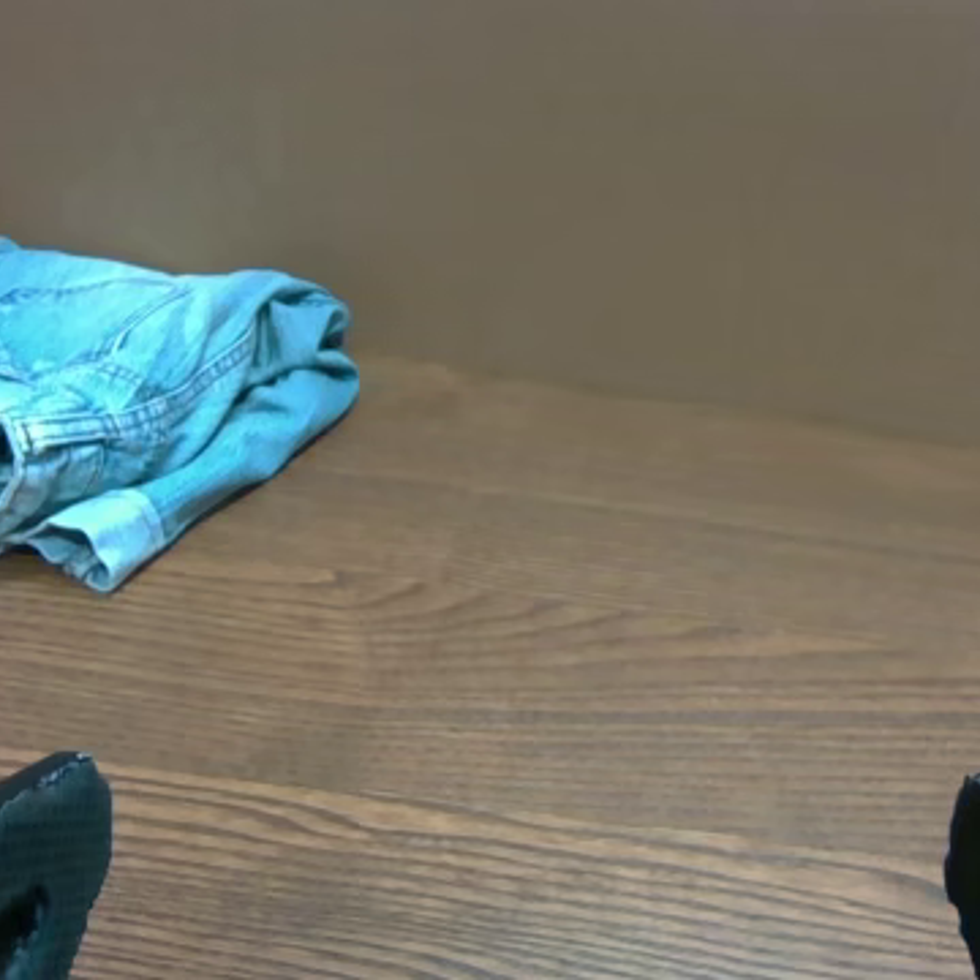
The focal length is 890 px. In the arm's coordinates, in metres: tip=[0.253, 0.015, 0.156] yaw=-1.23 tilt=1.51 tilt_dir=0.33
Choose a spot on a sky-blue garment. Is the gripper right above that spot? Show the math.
Sky-blue garment: pixel (53, 396)
Spot straight below the gripper: below the image
Error right in the image: about -0.183 m
Error up in the image: about 0.264 m
Image right, in the arm's axes = (cos(yaw), sin(yaw)) = (cos(-1.23), sin(-1.23)) = (0.334, -0.942)
Image up, in the arm's axes = (-sin(yaw), cos(yaw)) = (0.942, 0.334)
Move = error right * image right + error up * image up = -0.183 * (0.334, -0.942) + 0.264 * (0.942, 0.334) = (0.188, 0.261) m
Goal = tip + move = (0.253, 0.015) + (0.188, 0.261) = (0.441, 0.276) m
Distance to move = sqrt(0.188^2 + 0.261^2) = 0.322 m
Lined up (within 0.02 m)? 0.322 >= 0.02, so no
